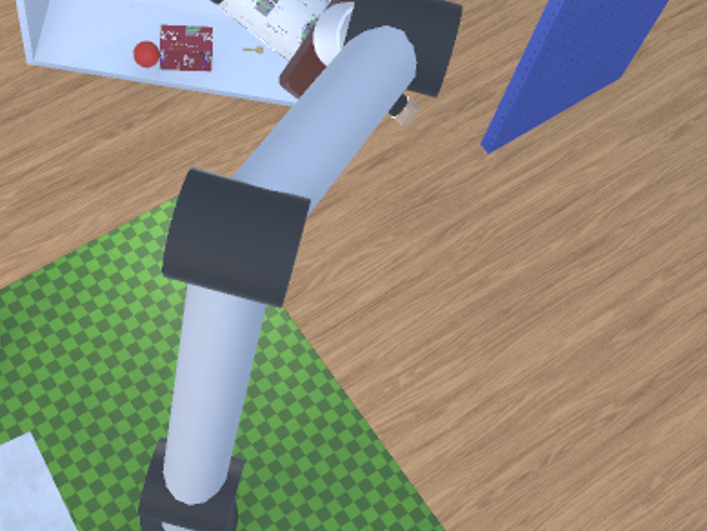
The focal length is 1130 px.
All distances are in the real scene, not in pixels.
[request] How far would I have to move to get from point (x=240, y=444) to point (x=226, y=160) in a straight line? Answer in a sentence.
[reply] Measured point to point, point (x=240, y=444) and point (x=226, y=160) are 1.21 meters apart.
[request] Less than 1 meter between the lens and point (x=11, y=268)? (yes/no)
[reply] No.
[request] I need to know which of point (x=329, y=210) and point (x=240, y=444) is farther from the camera. Answer in a sentence.
[reply] Of point (x=329, y=210) and point (x=240, y=444), the one with the larger depth is point (x=329, y=210).
[request] camera to point (x=691, y=271) distance pls
Answer in a sentence.
[reply] The camera is separated from point (x=691, y=271) by 2.57 meters.
[request] What's the camera depth reading for point (x=217, y=528)? Answer in a sentence.
[reply] The estimated depth of point (x=217, y=528) from the camera is 1.18 meters.
[request] Find the distance between point (x=457, y=24) and the camera. Answer in a sentence.
[reply] From where the picture was taken, point (x=457, y=24) is about 1.01 meters away.
[request] From this vantage point, how far off is point (x=226, y=160)? Answer in a sentence.
[reply] The scene depth at point (x=226, y=160) is 2.51 meters.
